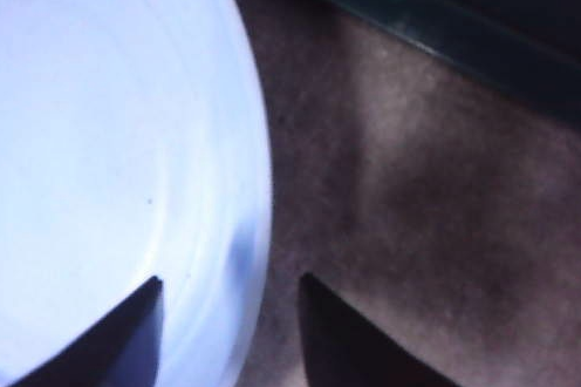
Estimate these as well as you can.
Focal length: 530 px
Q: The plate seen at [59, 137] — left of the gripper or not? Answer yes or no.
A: yes
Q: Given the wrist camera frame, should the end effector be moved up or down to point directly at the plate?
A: Up from the camera's view.
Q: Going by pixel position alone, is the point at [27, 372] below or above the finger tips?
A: In the image, the point at [27, 372] is below the finger tips.
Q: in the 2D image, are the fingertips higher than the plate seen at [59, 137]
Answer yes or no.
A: No.
